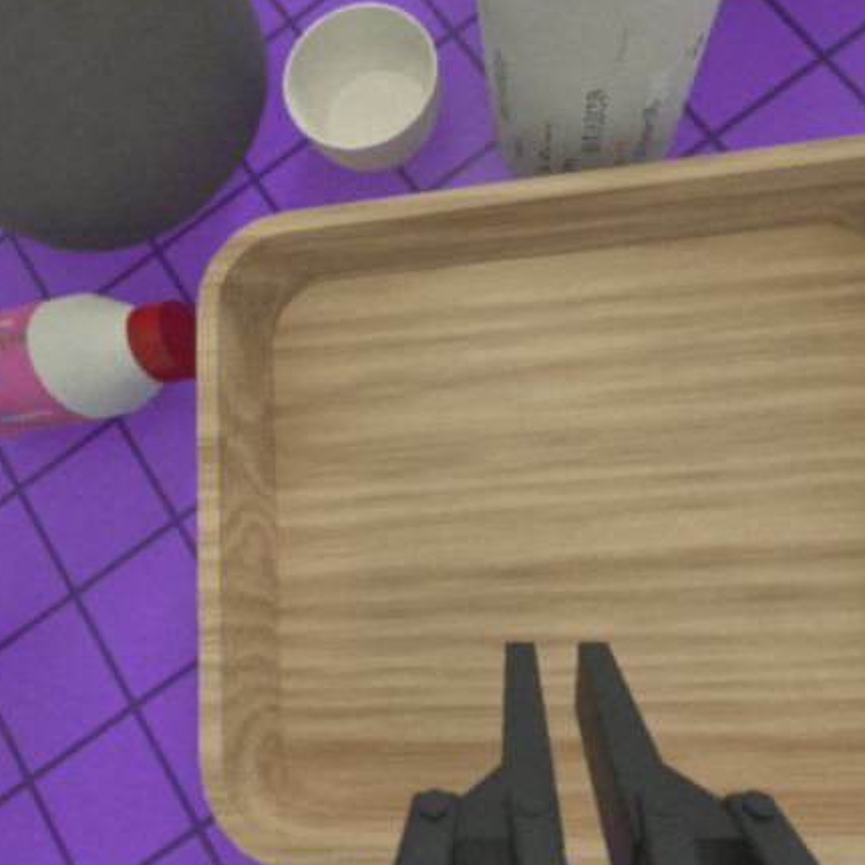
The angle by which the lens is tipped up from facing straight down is 15 degrees.
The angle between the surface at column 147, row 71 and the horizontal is 86 degrees.
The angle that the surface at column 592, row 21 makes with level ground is 90 degrees.
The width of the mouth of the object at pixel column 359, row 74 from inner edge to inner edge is 59 millimeters.
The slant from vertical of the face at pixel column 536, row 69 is 0 degrees.
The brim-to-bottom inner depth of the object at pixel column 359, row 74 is 23 millimeters.
